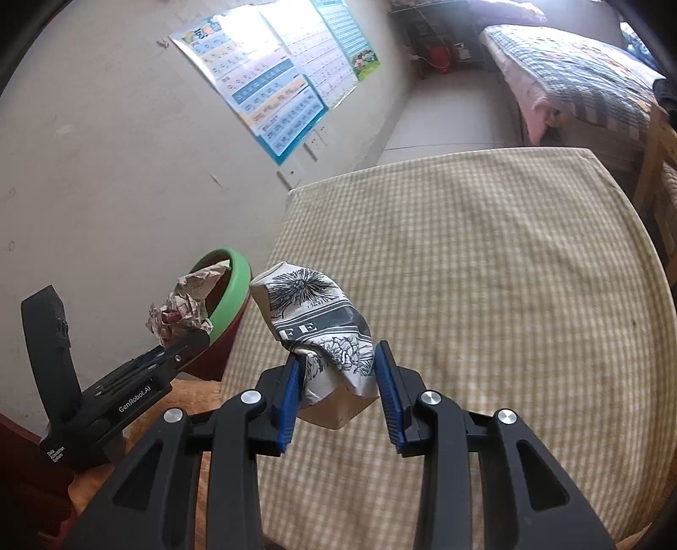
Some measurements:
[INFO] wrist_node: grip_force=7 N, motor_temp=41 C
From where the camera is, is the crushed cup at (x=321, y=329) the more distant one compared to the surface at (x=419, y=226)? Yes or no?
No.
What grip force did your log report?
The log reported a grip force of 7 N.
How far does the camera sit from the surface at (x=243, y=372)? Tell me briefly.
Depth: 30.6 cm.
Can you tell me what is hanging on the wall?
Printed paper charts
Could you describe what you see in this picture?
A gripper holds a crumpled, printed paper item over a table with a checked cloth, while a second gripper on the left holds another crumpled item by a green-rimmed container, with a bed in the background.
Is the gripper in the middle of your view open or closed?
Closed on an object
